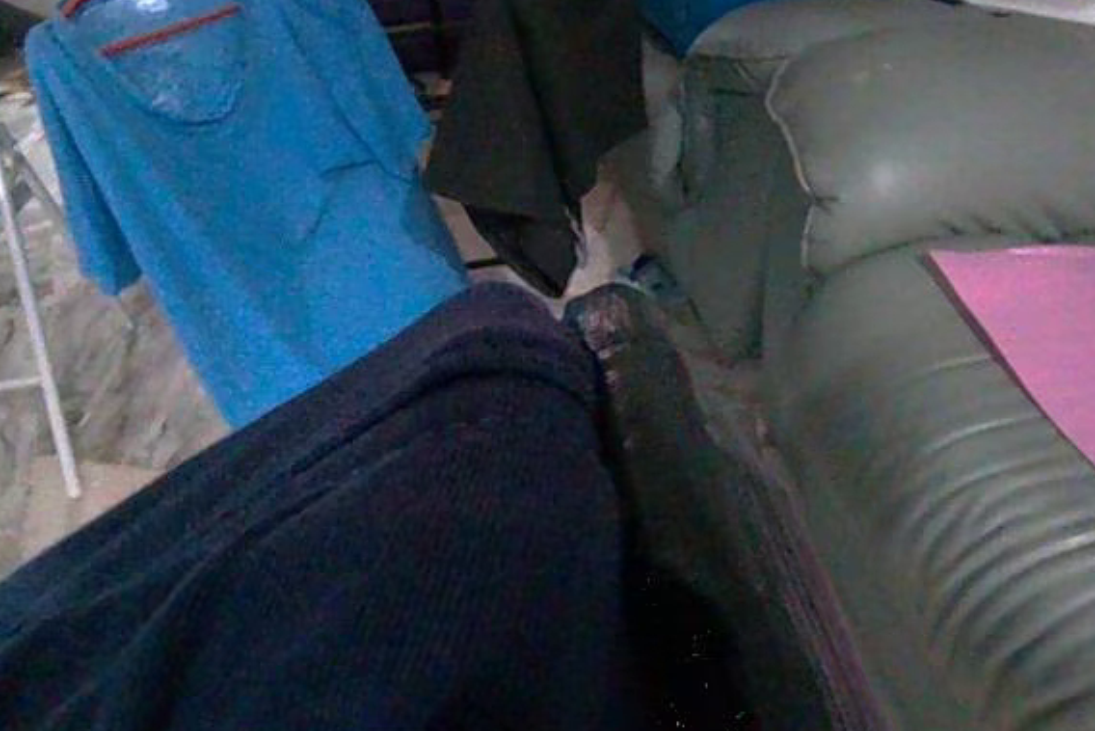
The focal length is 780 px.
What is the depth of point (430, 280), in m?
1.10
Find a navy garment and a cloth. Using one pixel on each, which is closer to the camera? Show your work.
Navy garment: at (373, 512), depth ~ 6.1 cm
Cloth: at (236, 155), depth ~ 87.7 cm
Comparison: 6.1 < 87.7
Closer to the camera: navy garment
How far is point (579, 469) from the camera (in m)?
0.06
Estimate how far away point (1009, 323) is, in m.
0.64
